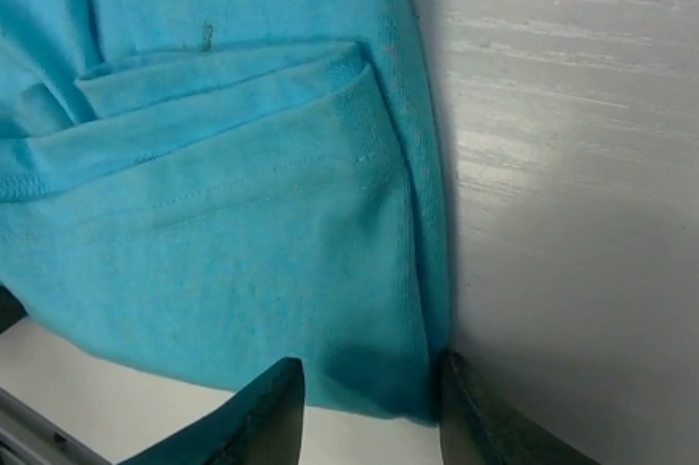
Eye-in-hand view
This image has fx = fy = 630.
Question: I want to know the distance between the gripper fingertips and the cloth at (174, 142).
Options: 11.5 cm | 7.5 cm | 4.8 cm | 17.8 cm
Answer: 7.5 cm

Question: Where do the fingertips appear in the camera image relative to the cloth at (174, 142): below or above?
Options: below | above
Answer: below

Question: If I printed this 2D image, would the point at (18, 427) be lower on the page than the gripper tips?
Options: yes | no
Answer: yes

